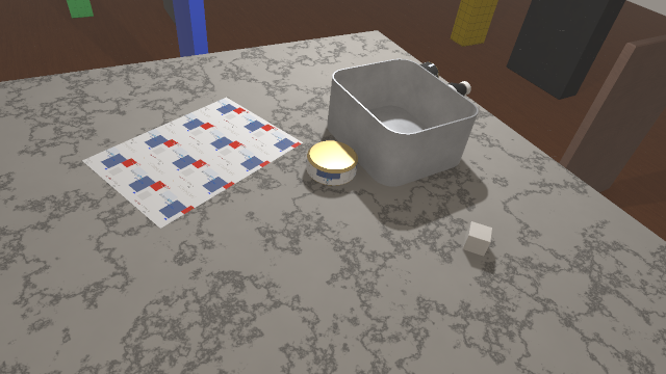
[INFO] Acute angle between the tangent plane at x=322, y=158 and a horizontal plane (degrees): 0 degrees
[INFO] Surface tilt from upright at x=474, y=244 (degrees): 0 degrees
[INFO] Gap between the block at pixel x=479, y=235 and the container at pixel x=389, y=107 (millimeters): 134 millimeters
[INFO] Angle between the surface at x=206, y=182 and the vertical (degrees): 90 degrees
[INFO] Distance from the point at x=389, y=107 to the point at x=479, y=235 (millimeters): 385 millimeters
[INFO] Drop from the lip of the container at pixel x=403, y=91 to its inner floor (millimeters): 104 millimeters
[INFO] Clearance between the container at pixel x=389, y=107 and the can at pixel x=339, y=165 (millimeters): 13 millimeters
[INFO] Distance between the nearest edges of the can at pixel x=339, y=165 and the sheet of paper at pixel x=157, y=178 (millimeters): 44 millimeters
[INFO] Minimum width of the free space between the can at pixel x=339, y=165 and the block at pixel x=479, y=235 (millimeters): 200 millimeters
